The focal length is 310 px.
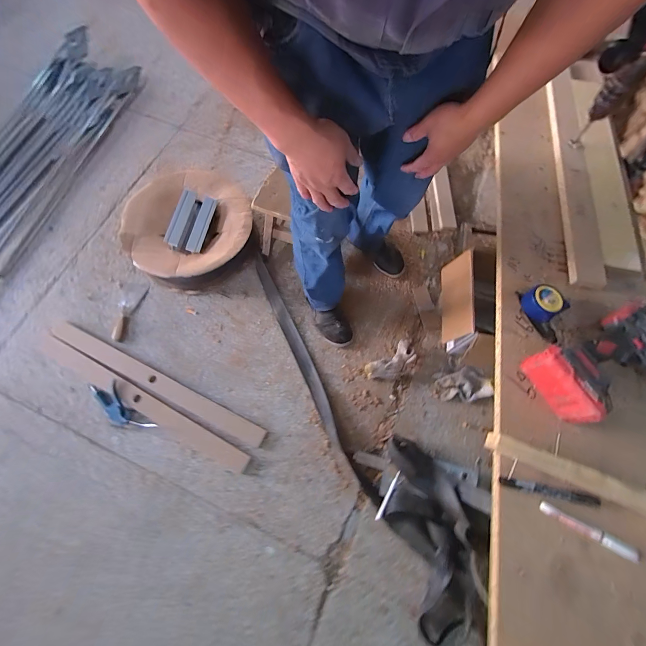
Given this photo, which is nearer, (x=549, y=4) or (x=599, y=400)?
(x=549, y=4)

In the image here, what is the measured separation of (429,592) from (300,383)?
61.0 cm

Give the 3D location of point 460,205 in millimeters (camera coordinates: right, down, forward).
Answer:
(500, -427, 1137)

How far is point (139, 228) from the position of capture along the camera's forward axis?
3.305 feet

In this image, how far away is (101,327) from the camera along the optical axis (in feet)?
3.335

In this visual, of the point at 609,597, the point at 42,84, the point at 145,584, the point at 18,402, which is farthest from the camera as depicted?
the point at 42,84

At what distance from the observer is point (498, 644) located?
1.382 feet

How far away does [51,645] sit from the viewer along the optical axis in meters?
0.731

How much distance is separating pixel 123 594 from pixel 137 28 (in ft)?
7.887

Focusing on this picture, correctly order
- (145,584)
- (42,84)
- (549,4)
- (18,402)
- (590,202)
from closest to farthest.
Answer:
(549,4) → (590,202) → (145,584) → (18,402) → (42,84)

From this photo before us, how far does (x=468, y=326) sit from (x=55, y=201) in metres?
1.516

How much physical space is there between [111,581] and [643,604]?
106.0 cm

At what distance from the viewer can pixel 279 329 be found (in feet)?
3.319

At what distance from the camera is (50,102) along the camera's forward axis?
4.271 ft

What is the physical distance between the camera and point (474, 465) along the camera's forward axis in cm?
87.0

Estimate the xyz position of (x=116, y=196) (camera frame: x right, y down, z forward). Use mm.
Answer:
(-787, -481, 1189)

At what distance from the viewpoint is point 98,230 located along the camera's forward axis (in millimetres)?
1139

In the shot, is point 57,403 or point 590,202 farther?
point 57,403

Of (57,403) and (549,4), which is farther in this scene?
(57,403)

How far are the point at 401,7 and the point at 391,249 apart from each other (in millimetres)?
820

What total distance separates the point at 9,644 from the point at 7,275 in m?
1.025

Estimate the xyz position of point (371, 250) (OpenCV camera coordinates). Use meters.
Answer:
(0.162, -0.243, 1.041)

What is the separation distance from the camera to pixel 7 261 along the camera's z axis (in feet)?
3.541
